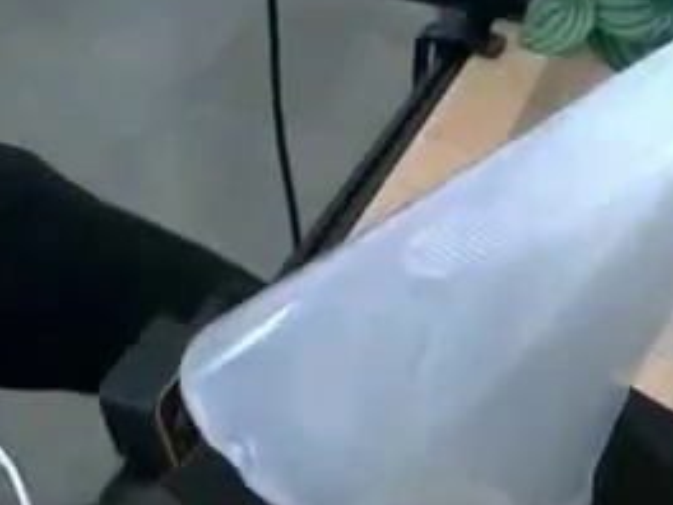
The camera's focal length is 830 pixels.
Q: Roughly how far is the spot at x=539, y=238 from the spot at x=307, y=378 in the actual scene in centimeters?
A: 2.5
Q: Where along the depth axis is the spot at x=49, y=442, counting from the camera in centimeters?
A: 135.5
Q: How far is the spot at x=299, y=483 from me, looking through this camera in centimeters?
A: 7.6
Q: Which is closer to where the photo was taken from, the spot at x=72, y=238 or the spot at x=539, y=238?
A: spot at x=539, y=238
